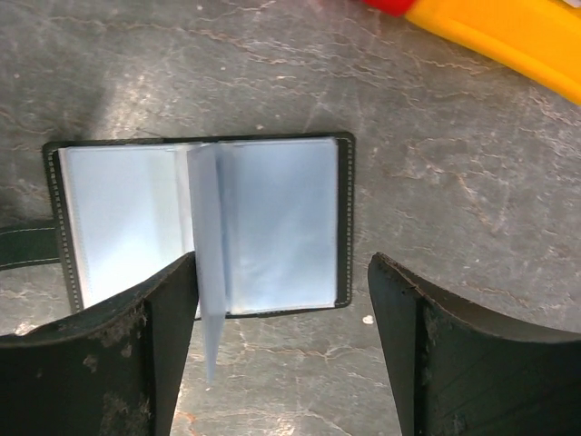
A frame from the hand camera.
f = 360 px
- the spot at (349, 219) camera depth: 20.5 cm.
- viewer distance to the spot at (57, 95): 17.1 cm.
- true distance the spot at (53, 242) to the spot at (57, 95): 7.5 cm.
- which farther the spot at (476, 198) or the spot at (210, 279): The spot at (476, 198).
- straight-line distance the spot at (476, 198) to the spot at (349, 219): 8.3 cm.
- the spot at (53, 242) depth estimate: 18.5 cm.
